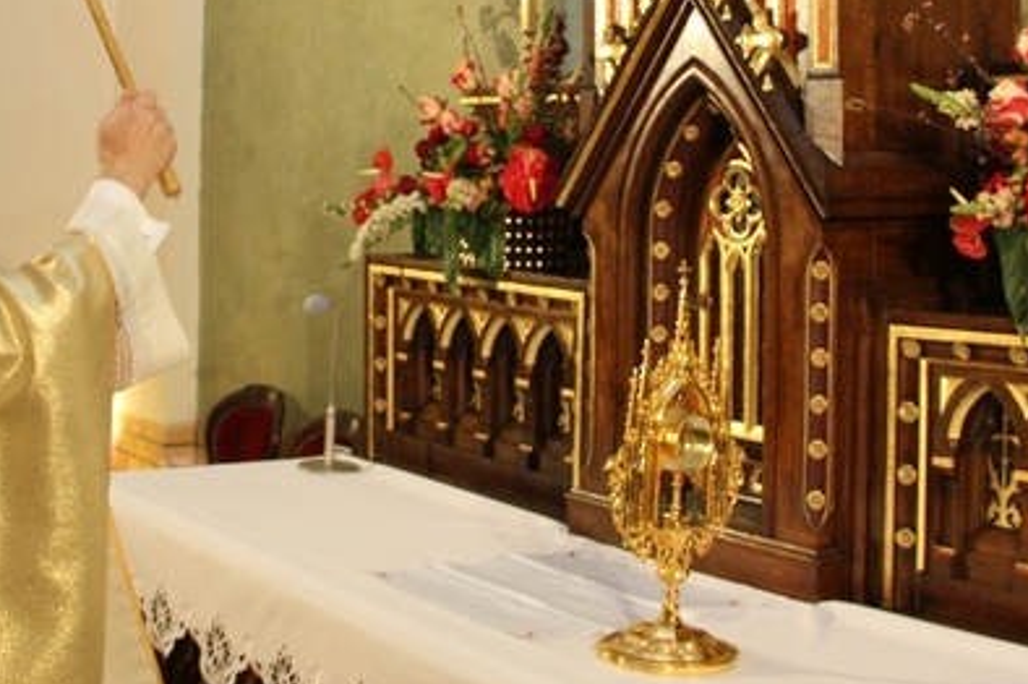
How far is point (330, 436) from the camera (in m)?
3.887
